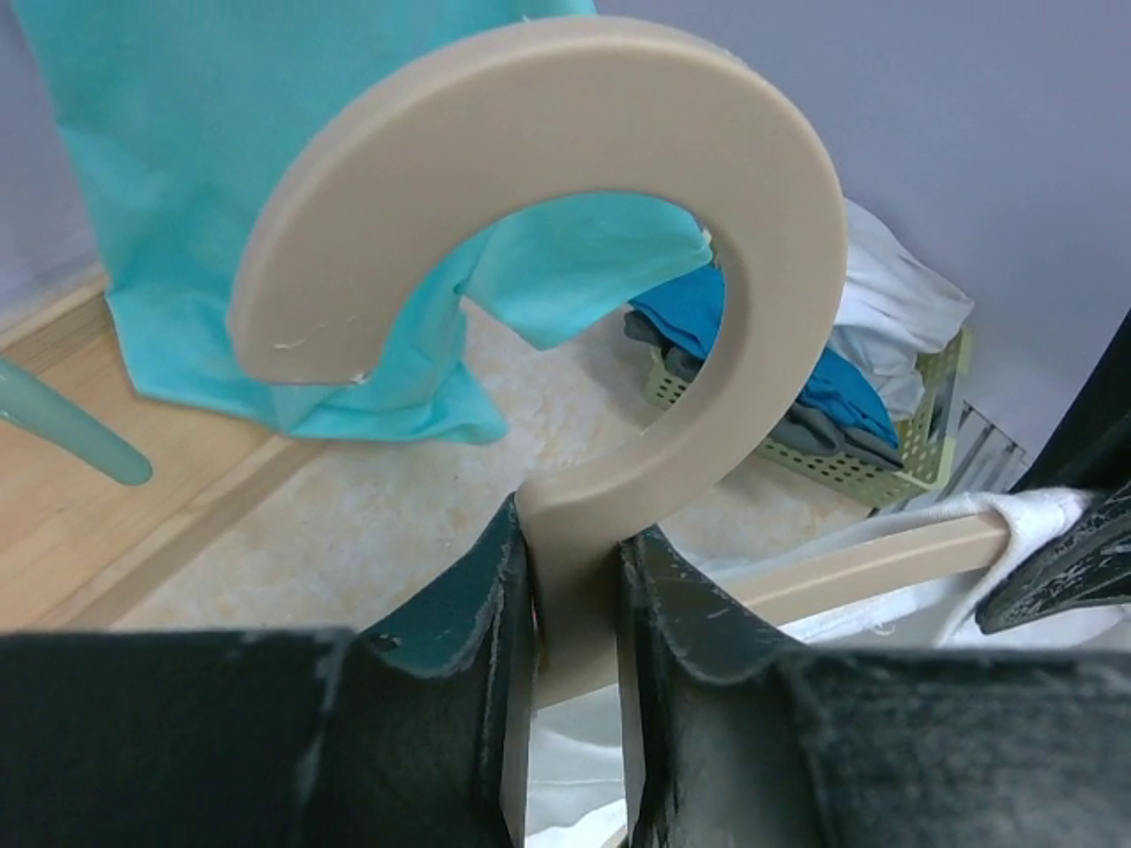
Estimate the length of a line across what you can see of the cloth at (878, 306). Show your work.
Physical size ~ 12.1 cm
Opposite edges: (839, 353), (918, 260)
Size in the image = sqrt((918 - 839)**2 + (353 - 260)**2) = 122 px
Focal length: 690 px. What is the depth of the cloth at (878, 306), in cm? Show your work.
Distance from the camera = focal length * physical size / size in the image = 690 * 12.1 / 122 = 68.4 cm
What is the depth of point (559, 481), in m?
0.125
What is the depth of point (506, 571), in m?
0.104
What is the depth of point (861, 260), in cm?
66.6
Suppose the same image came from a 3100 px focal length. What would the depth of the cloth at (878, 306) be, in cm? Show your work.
Distance from the camera = focal length * physical size / size in the image = 3100 * 12.1 / 122 = 307.5 cm
